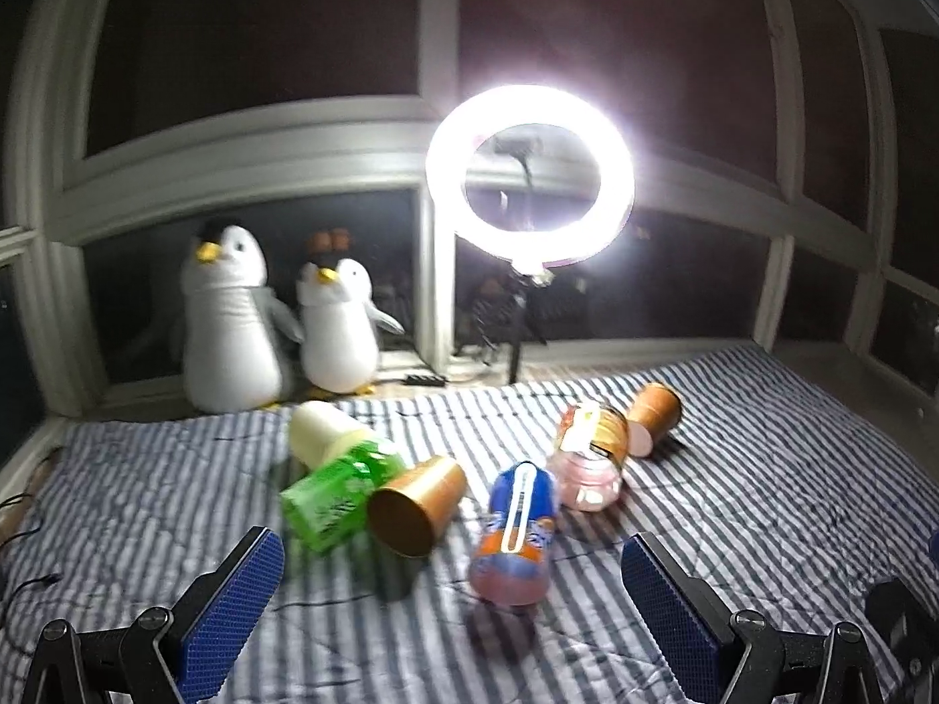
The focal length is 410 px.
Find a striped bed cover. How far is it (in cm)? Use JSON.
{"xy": [378, 688], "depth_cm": 24.5}
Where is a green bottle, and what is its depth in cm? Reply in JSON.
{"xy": [322, 507], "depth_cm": 34.2}
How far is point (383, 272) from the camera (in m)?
0.674
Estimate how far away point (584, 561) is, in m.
0.354
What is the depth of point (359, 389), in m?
0.656
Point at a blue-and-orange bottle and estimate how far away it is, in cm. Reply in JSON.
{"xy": [508, 567], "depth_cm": 28.5}
